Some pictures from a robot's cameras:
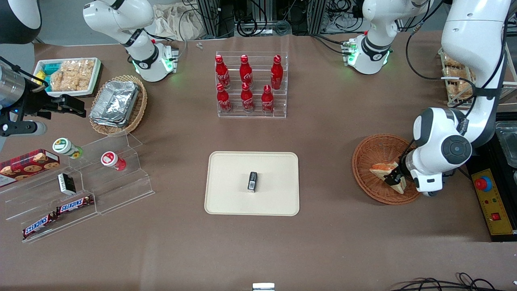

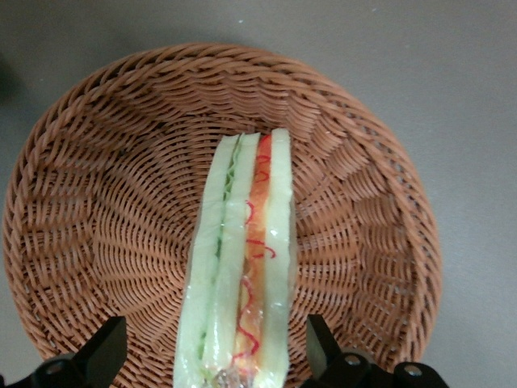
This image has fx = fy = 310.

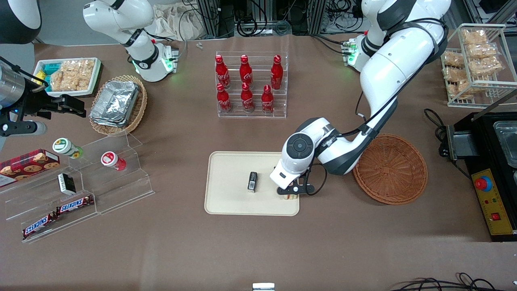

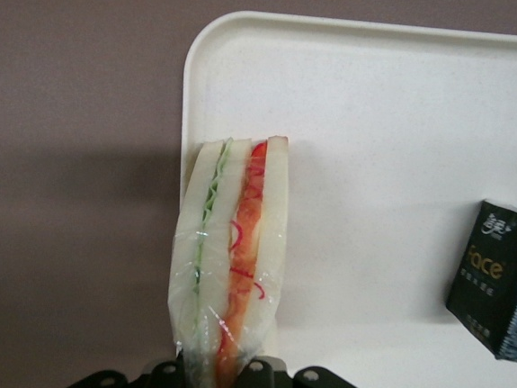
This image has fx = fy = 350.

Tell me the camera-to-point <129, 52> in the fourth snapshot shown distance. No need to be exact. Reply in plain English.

20 centimetres.

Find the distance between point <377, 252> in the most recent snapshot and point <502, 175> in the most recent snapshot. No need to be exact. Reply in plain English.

Looks like 9 centimetres.

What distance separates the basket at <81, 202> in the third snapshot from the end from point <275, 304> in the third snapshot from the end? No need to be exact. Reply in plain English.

About 18 centimetres, straight-line.

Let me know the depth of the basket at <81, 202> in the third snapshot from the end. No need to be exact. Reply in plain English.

Around 24 centimetres.

